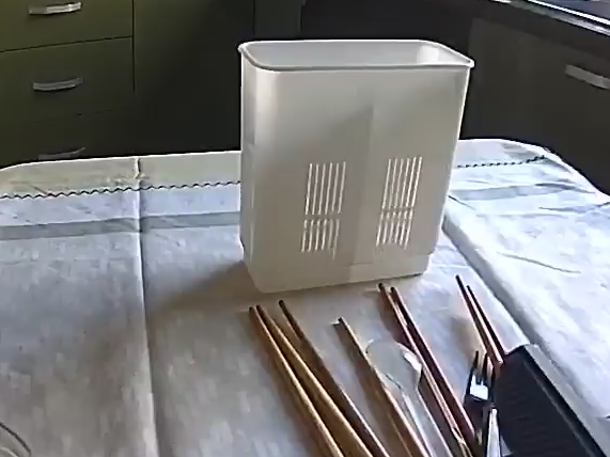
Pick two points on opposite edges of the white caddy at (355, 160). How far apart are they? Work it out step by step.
True span ≈ 16.9 cm
Edges: (355, 40), (355, 284)
Apparent span = 284 − 40 = 244 px
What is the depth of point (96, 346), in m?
0.39
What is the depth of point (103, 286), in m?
0.44
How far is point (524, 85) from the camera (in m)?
1.15
